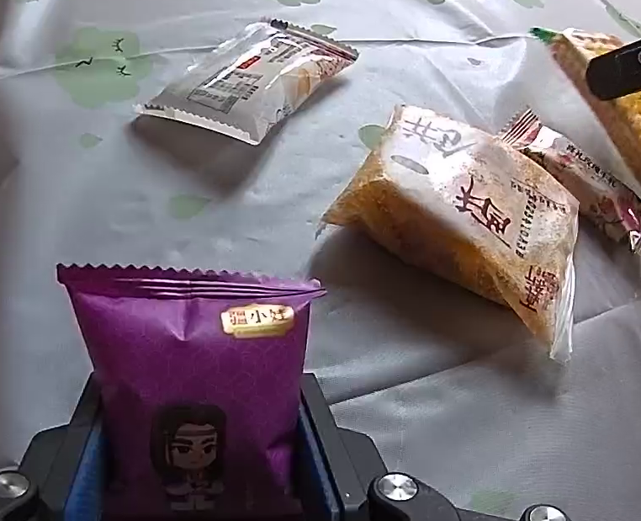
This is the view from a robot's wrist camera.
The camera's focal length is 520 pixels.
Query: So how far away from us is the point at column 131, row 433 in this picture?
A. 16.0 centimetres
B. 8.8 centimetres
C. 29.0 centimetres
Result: B
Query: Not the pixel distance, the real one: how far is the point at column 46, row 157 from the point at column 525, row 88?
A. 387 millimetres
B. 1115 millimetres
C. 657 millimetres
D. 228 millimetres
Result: D
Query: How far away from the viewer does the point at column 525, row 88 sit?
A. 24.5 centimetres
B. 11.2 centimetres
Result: A
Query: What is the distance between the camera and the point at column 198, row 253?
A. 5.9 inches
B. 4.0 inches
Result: A
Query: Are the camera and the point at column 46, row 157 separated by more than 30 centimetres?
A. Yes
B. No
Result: B
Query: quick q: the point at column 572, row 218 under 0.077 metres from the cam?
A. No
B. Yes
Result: A
